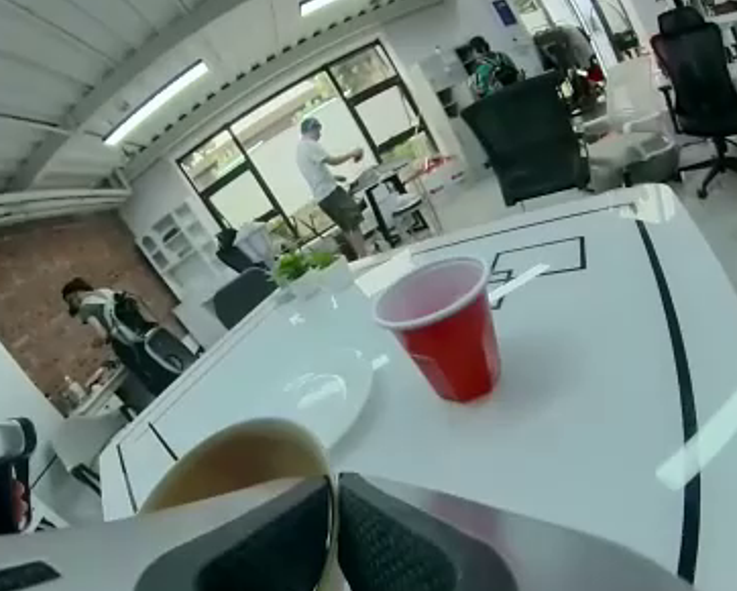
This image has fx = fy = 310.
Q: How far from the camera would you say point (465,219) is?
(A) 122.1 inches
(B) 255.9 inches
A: (A) 122.1 inches
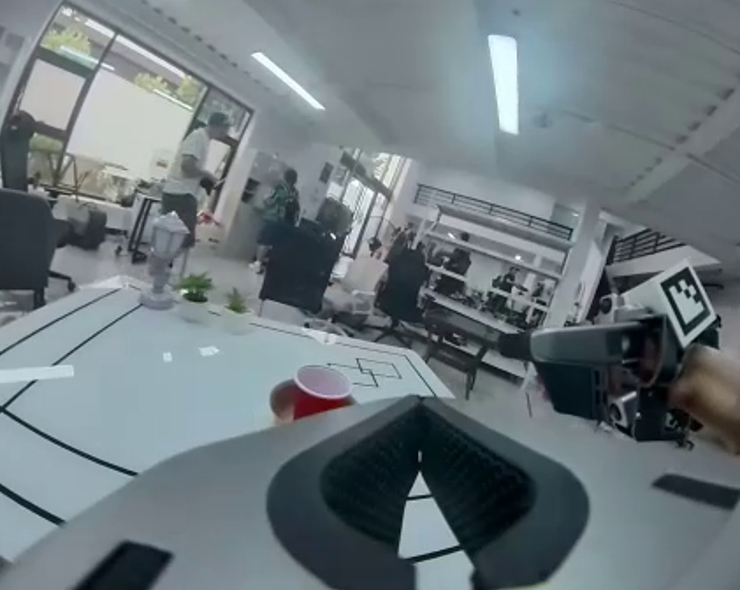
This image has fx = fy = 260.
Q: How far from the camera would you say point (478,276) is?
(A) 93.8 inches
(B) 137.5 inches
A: (B) 137.5 inches
